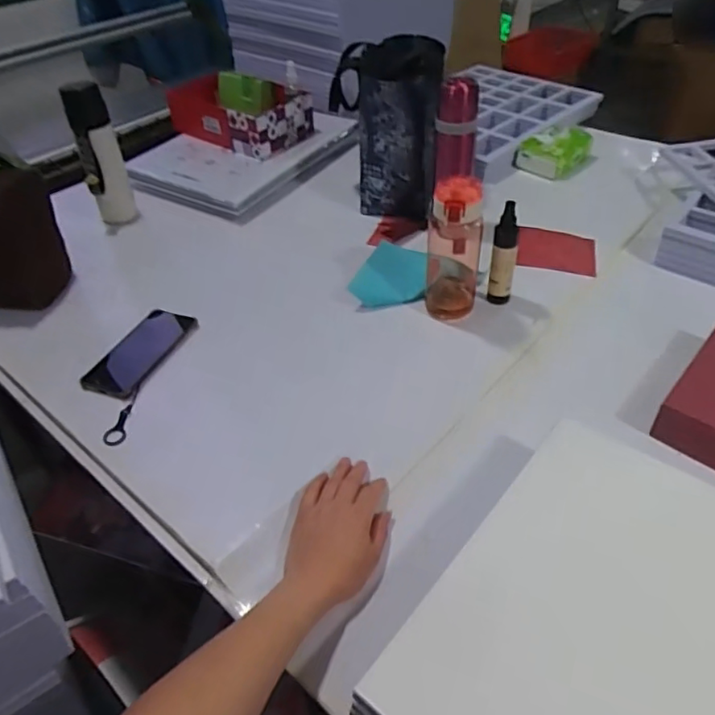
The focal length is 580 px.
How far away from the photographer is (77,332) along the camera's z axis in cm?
93.5

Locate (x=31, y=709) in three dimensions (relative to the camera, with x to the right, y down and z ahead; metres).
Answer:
(-0.311, 0.336, 0.549)

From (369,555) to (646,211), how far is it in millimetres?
908

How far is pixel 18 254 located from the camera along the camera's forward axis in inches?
38.24

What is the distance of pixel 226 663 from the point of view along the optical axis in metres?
0.413

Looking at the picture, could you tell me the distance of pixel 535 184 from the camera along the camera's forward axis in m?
1.178

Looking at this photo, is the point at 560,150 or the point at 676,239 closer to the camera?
the point at 676,239

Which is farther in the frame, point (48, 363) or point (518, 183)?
point (518, 183)

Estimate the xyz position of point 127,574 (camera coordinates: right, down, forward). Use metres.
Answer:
(-0.446, 0.421, 1.117)

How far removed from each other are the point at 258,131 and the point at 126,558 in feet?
2.941

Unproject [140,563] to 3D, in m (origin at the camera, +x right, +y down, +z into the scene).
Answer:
(-0.430, 0.407, 1.140)

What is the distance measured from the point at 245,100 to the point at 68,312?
65.4 centimetres

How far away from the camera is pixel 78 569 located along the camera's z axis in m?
1.062

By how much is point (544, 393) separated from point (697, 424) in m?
0.172

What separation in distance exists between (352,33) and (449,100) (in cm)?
48.0

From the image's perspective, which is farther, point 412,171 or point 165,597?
point 165,597

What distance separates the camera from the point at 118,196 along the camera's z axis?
111.8cm

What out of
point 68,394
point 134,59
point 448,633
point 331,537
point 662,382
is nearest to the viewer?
point 448,633

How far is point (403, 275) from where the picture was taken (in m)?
0.894

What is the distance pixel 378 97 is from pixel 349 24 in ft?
1.374

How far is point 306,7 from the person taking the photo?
1218 millimetres

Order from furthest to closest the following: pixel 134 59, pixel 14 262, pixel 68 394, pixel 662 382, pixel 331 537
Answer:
pixel 134 59 → pixel 14 262 → pixel 68 394 → pixel 662 382 → pixel 331 537

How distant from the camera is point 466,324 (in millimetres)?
879
